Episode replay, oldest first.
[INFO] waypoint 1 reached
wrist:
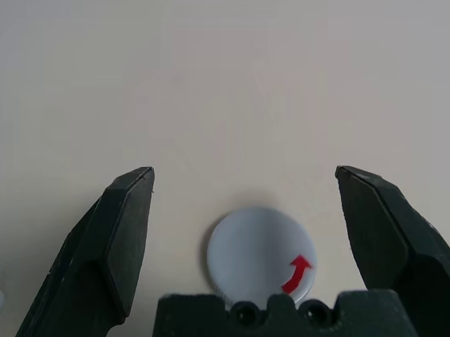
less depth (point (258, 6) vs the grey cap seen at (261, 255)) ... The grey cap seen at (261, 255)
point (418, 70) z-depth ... 24 centimeters
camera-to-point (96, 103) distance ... 21 centimeters
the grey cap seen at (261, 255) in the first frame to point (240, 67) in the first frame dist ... 15 centimeters
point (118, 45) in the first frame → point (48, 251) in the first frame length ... 18 centimeters
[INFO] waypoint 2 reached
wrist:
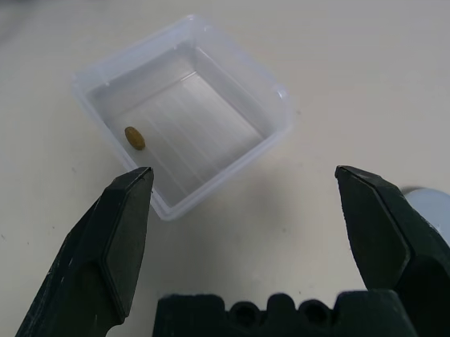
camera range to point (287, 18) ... 30 centimeters
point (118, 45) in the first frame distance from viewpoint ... 25 centimeters
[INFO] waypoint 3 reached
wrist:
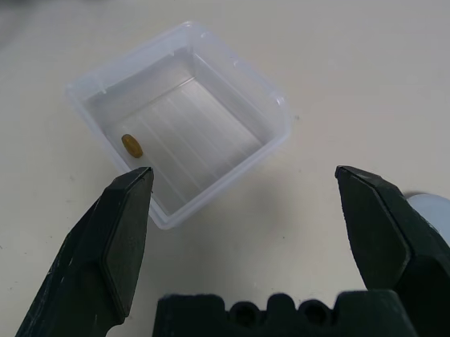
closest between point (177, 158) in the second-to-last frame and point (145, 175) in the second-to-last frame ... Point (145, 175) in the second-to-last frame
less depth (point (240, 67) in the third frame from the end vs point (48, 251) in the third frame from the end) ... Point (48, 251) in the third frame from the end
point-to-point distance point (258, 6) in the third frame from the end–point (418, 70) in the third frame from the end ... 15 centimeters
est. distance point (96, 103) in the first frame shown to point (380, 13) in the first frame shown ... 28 centimeters
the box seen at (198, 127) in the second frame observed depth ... 24 centimeters
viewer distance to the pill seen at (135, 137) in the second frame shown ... 23 centimeters
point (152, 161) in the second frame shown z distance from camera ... 23 centimeters
